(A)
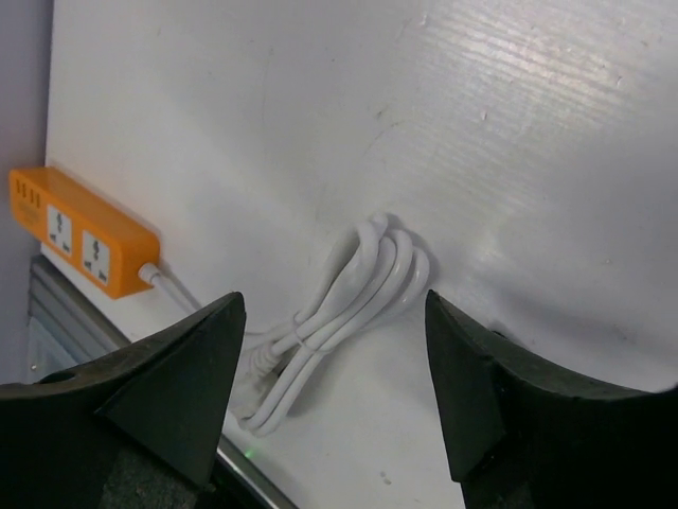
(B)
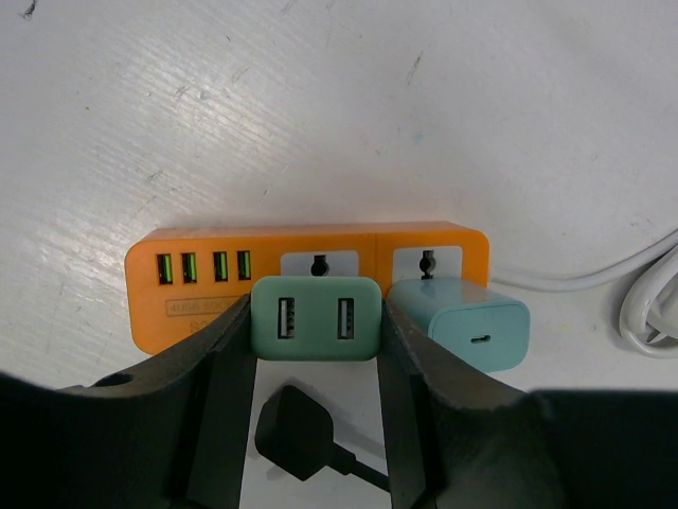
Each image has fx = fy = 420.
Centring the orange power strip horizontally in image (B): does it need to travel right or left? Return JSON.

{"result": "right"}

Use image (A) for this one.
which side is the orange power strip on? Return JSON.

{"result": "left"}

